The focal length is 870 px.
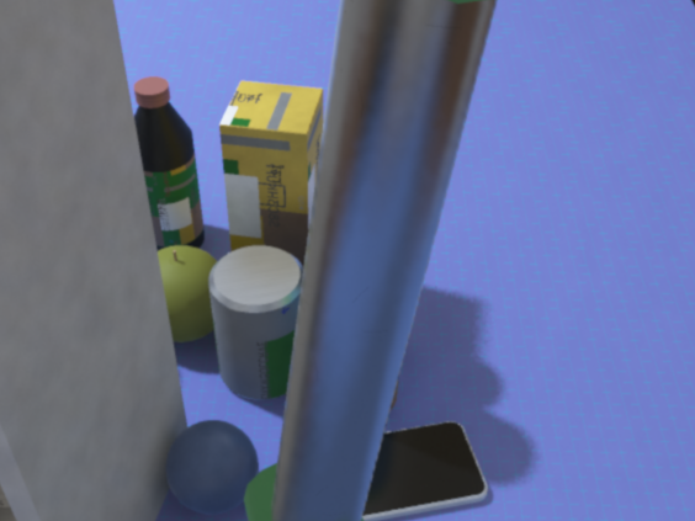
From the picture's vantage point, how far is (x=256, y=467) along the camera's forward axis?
24.34 inches

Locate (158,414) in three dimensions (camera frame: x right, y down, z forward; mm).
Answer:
(-131, 106, 596)

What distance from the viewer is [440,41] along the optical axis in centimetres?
23.0

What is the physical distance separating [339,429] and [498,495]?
0.356 m

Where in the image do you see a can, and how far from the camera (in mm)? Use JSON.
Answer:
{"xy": [255, 319], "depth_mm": 643}

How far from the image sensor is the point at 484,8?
23.1 cm

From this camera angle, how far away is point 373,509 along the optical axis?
630mm

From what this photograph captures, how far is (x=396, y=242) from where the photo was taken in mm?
274

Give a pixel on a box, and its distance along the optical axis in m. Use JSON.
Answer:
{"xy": [271, 164], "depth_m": 0.686}

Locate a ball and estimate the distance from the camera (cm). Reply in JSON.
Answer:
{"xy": [211, 466], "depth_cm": 59.2}

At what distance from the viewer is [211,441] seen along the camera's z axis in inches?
23.61

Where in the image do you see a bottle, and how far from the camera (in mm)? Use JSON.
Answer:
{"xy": [168, 166], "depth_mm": 765}

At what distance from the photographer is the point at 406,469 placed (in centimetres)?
65.6

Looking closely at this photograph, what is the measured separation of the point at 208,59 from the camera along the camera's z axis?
111.4 cm

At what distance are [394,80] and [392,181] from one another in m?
0.033

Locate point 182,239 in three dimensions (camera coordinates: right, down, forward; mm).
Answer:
(-156, -20, 824)
